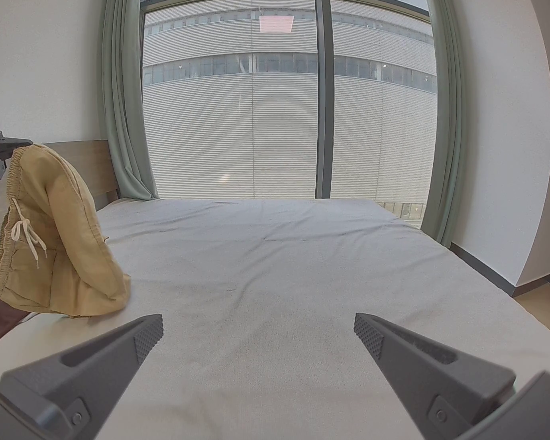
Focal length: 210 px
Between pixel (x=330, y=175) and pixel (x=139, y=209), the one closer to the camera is pixel (x=139, y=209).
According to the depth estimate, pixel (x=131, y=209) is 112.8cm from the camera.
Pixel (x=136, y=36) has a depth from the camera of 96.9cm.
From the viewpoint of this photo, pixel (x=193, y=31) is 112.8cm away.
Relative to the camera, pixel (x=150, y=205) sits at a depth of 123.5cm.
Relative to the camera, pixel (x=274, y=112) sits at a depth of 139.9cm.
